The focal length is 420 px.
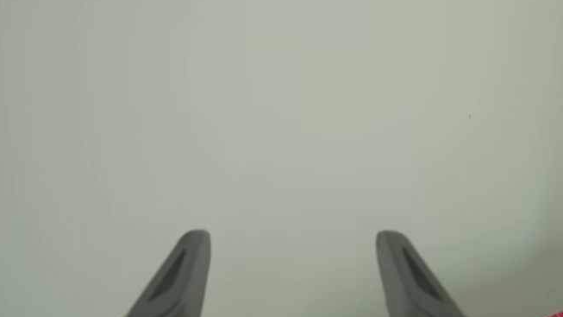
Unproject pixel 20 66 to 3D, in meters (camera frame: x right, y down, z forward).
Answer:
(-0.351, -0.122, 0.589)

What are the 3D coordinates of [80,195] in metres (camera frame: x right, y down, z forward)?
(-0.302, 0.057, 0.637)

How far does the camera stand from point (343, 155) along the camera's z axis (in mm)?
835

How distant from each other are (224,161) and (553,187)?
1.008 m

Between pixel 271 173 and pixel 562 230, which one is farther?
pixel 562 230

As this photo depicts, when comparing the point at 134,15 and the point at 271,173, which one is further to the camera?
the point at 271,173

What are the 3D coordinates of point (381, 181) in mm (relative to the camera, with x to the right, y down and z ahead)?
(214, 50, 889)

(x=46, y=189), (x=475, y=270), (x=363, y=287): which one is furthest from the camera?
(x=475, y=270)

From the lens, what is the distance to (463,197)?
1012mm

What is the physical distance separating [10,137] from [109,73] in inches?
6.31

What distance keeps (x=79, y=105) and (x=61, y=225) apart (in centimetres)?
17.8

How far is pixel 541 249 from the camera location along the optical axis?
120.2cm

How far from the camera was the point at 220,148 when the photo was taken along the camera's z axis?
72.4cm

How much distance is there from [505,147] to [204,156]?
0.779 meters

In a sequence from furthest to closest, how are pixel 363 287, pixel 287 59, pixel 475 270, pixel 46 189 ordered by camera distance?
1. pixel 475 270
2. pixel 363 287
3. pixel 287 59
4. pixel 46 189

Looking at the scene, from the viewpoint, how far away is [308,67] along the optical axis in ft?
2.544

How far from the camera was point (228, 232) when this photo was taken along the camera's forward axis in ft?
2.457

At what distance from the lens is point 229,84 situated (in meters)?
0.718

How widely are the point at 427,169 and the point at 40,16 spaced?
770 millimetres

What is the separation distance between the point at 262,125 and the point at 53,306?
1.461 feet

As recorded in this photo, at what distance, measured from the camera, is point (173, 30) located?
2.195ft

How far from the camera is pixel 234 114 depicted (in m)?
0.728

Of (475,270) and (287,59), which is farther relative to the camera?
(475,270)
